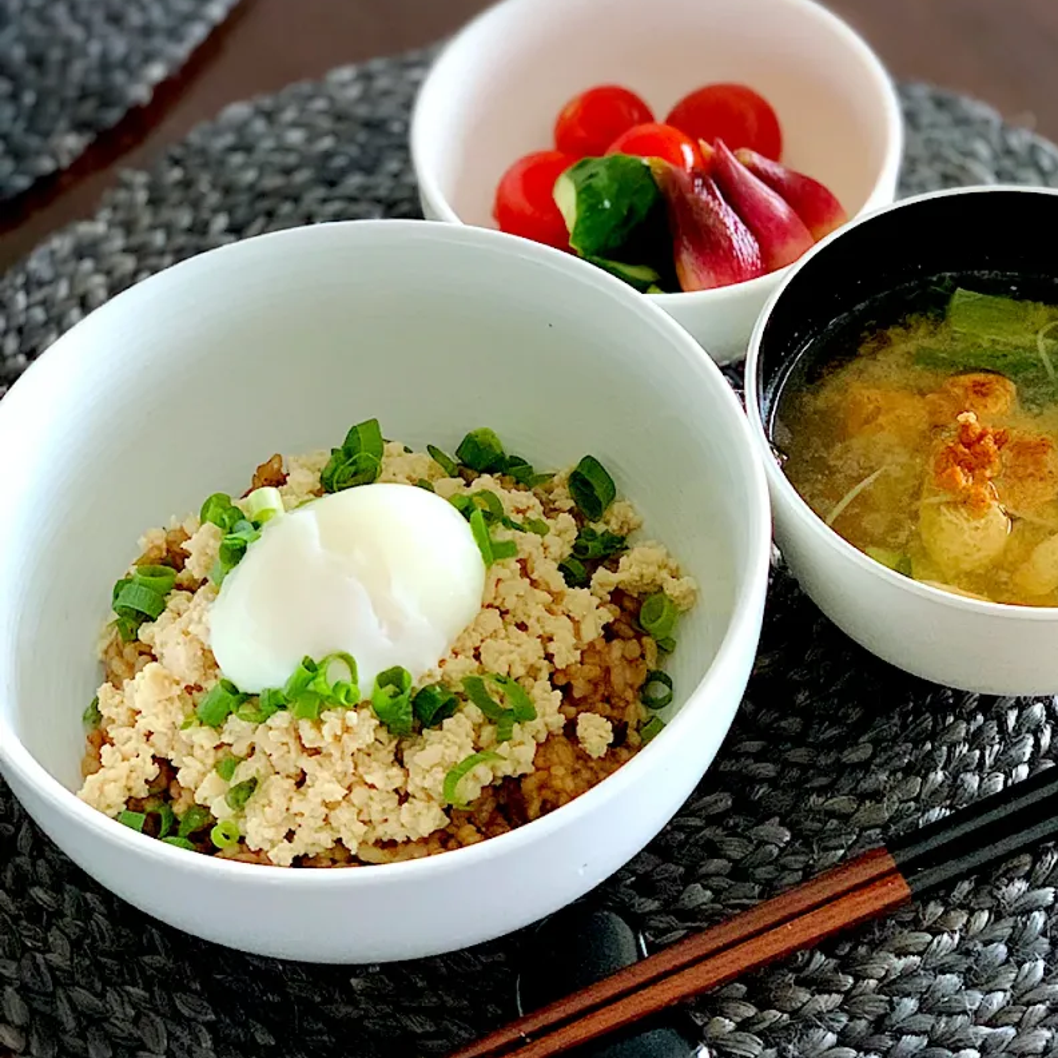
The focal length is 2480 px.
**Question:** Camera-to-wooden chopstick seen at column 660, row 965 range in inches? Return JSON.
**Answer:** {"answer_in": 18.7}

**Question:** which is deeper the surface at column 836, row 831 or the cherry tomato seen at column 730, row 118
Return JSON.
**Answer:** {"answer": "cherry tomato seen at column 730, row 118"}

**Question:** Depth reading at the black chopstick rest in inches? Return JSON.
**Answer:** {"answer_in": 18.7}

